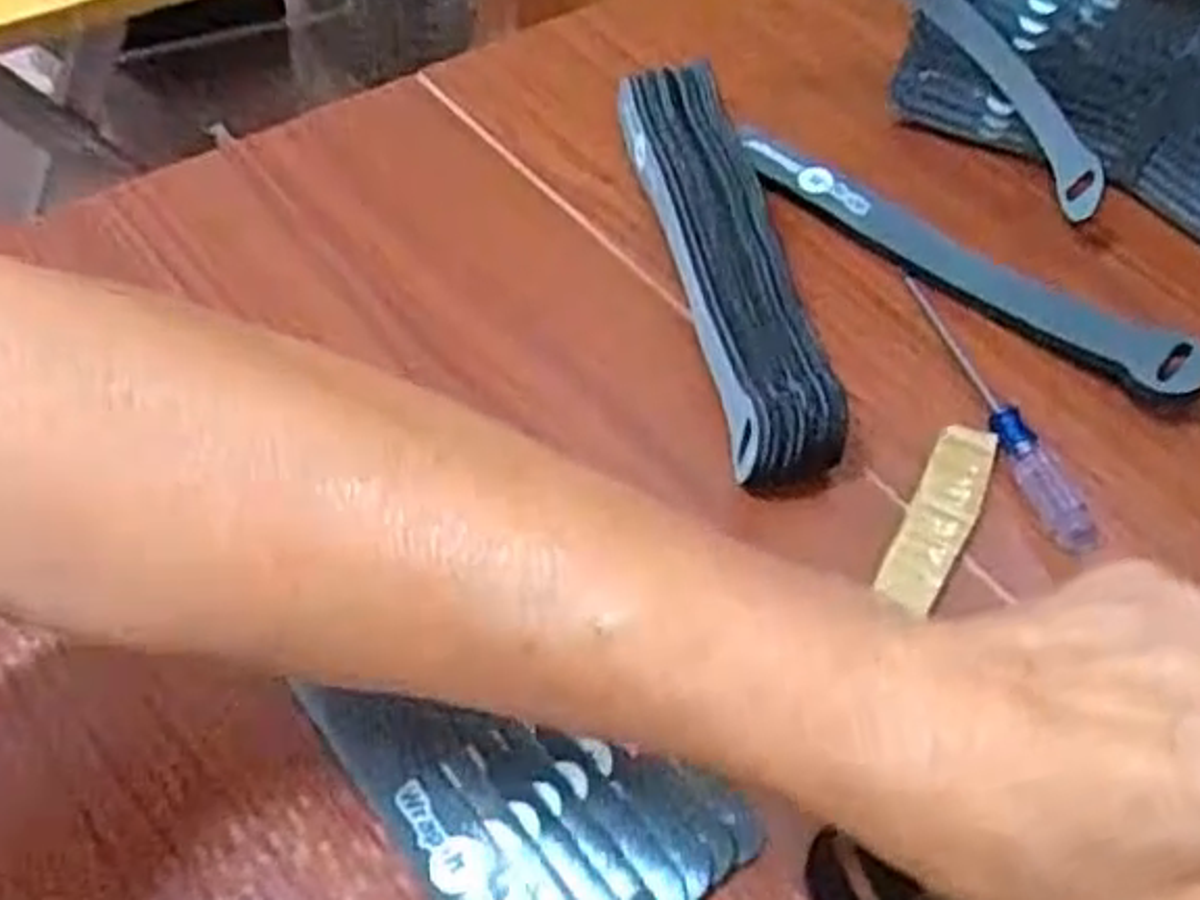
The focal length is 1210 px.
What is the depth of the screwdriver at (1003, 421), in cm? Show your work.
Opposite edges: (905, 275), (1090, 551)
Real size across the view ≈ 11.1 cm
Apparent size = √((1090 - 905)² + (551 - 275)²) = 332 px
Depth = focal length · real size / apparent size = 1210 · 11.1 / 332 = 40.5 cm
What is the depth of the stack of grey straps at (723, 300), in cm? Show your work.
Opposite edges: (667, 65), (806, 486)
Real size across the view ≈ 15.4 cm
Apparent size = √((806 - 667)² + (486 - 65)²) = 443 px
Depth = focal length · real size / apparent size = 1210 · 15.4 / 443 = 42.1 cm
